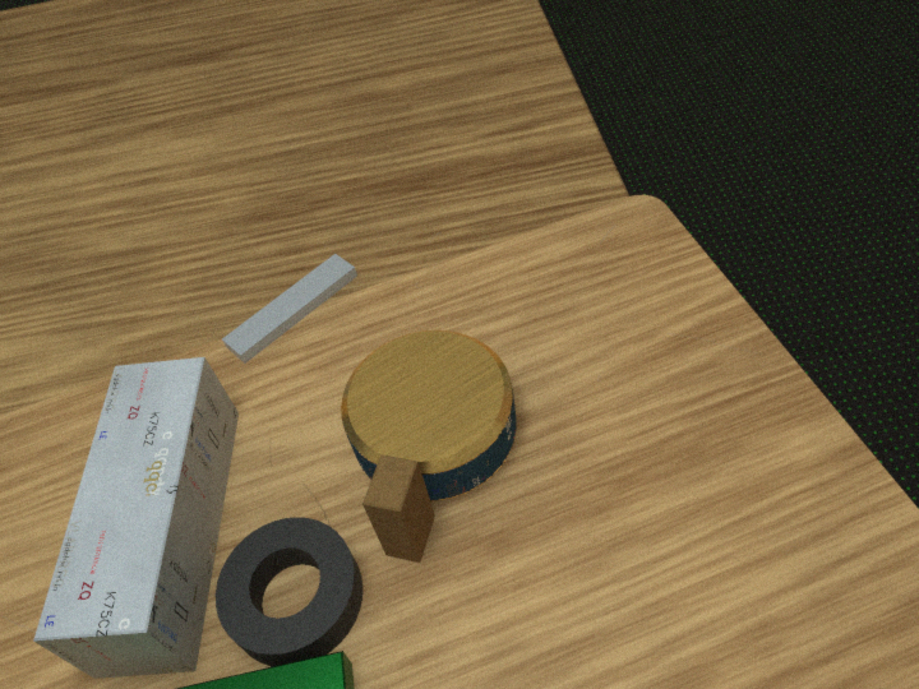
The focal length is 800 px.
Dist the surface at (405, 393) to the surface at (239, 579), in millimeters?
113

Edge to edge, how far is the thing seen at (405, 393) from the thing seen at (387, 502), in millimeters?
4

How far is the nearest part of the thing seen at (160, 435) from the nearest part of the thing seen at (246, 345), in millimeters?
35

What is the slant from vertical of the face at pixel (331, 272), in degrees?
90

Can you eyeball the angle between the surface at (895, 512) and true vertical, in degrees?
90

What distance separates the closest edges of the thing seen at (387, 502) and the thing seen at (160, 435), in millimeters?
84

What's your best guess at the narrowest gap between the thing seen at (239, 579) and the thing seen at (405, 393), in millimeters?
33

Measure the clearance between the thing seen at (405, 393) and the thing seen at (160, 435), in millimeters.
65

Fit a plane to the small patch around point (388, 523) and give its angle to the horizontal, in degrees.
90

